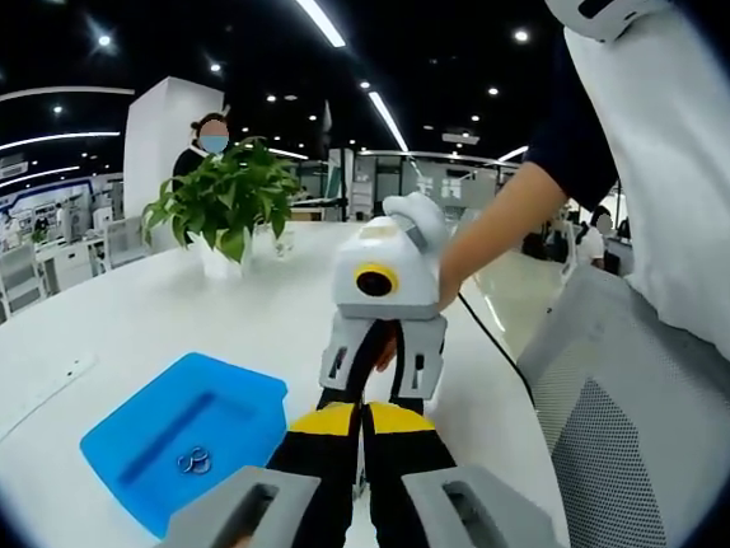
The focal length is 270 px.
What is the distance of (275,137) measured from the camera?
4673 mm

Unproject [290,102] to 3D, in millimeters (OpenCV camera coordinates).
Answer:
(-1215, -2876, 3697)

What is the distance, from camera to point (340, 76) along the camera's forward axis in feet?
10.081

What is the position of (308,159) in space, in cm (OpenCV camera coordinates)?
(-116.7, -240.0, 517.6)

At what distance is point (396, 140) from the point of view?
5.199 metres

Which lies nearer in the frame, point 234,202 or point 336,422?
point 336,422

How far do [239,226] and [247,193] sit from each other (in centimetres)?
7.2

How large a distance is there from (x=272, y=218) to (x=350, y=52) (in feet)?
10.605

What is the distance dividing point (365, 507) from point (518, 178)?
345mm

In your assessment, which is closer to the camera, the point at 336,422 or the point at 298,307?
the point at 336,422

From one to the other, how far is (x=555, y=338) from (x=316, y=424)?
0.322 meters

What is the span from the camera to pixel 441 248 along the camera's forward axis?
17.9 cm

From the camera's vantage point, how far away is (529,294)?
2901mm

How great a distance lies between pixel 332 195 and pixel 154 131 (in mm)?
2434

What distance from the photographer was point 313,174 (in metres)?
5.260

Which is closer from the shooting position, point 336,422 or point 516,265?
point 336,422

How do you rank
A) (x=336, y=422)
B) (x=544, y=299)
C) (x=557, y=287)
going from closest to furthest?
(x=336, y=422) → (x=544, y=299) → (x=557, y=287)

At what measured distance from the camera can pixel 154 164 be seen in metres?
2.170

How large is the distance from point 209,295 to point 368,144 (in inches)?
215.66

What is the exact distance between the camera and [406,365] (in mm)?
170

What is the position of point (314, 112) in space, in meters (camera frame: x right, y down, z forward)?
(-0.882, -2.914, 4.150)

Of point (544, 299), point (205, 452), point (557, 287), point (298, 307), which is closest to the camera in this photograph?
point (205, 452)

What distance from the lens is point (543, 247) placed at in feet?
14.531
